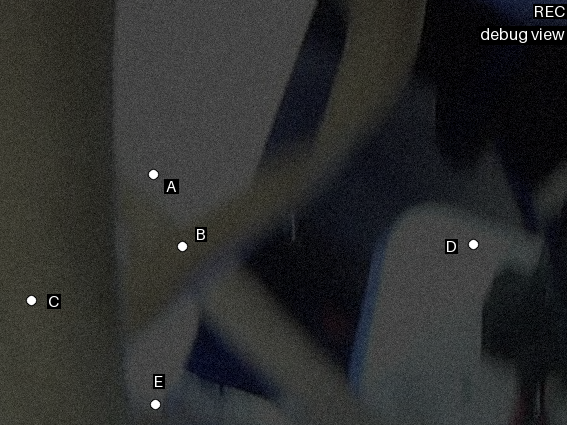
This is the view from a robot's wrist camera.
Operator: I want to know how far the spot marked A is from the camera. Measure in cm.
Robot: 42.6
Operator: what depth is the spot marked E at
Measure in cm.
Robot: 39.0
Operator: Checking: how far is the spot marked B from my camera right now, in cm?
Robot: 26.5
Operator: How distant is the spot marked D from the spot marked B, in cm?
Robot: 24.1
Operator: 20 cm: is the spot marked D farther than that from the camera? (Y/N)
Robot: Y
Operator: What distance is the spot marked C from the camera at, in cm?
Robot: 7.9
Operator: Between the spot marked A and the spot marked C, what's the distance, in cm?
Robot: 35.0
